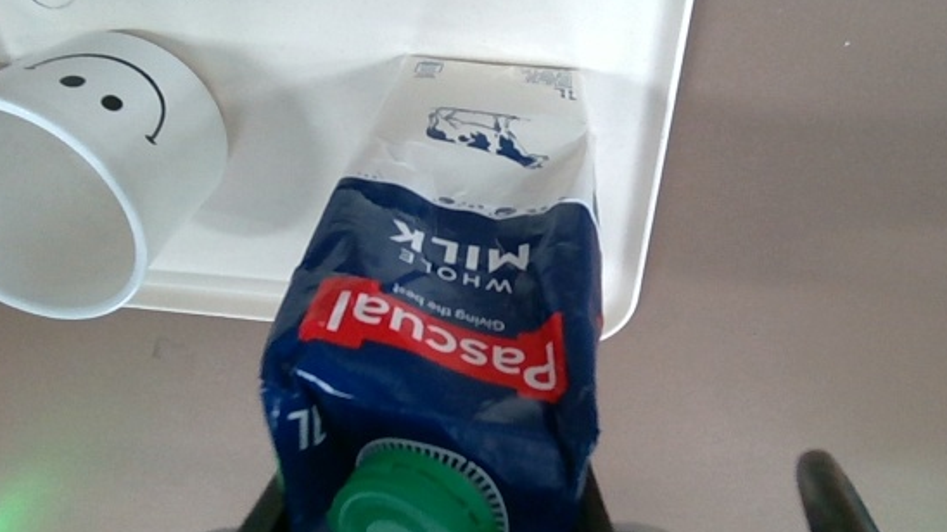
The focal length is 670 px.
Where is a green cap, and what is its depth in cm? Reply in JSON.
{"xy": [415, 527], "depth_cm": 10.8}
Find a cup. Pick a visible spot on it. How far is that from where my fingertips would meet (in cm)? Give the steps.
Where the fingertips would meet: pixel (435, 484), depth: about 16.4 cm
Cup: pixel (73, 202), depth: about 28.6 cm
Forward = object depth - fingertip depth = 28.6 - 16.4 = 12.2 cm
Right of the fingertips: about -16.4 cm
Down from the fingertips: about -7.6 cm
Distance = sqrt(forward^2 + right^2 + down^2) = sqrt(12.2^2 + (-16.4)^2 + (-7.6)^2) = 21.8 cm
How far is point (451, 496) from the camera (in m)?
0.110
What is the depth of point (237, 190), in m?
0.323
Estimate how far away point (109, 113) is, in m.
0.236
